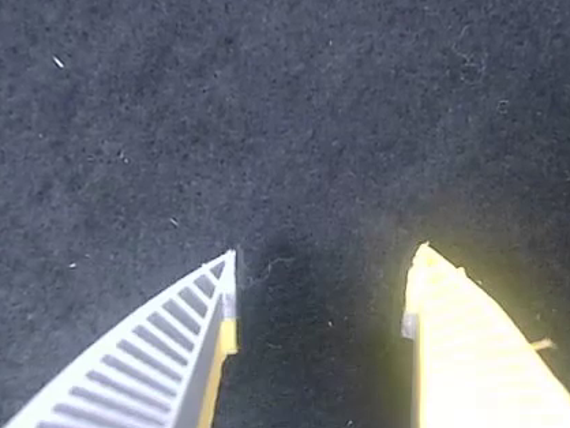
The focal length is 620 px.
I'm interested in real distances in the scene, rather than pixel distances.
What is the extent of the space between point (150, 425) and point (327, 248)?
2.42 inches

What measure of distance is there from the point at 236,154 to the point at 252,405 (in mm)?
54

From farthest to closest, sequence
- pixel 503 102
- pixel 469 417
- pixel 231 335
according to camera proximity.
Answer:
pixel 503 102, pixel 231 335, pixel 469 417

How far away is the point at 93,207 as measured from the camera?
0.133 metres

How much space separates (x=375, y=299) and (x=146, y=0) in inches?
3.17

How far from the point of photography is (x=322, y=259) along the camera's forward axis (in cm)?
13.5

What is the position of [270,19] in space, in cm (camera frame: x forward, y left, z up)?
(13.2, 0.3, 4.2)

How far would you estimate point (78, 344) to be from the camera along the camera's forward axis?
13.5 cm

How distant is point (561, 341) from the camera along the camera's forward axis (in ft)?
0.456

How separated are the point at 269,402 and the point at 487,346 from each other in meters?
0.056

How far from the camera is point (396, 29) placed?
0.133m

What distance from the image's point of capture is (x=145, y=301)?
0.440ft

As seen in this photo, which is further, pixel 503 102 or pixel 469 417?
pixel 503 102

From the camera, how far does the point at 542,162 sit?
0.447 feet

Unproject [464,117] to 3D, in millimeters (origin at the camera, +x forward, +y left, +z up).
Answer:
(135, -40, 21)

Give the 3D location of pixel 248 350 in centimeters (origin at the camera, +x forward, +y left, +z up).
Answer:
(13.6, 0.8, -2.9)

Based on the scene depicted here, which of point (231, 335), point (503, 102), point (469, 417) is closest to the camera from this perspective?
point (469, 417)

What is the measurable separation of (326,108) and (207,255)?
0.041 metres

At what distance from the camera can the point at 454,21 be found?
0.133 m

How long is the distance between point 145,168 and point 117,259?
20mm

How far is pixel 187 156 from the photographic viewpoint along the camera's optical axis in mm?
133

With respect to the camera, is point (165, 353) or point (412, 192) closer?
point (165, 353)

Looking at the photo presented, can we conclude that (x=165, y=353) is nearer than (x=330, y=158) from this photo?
Yes
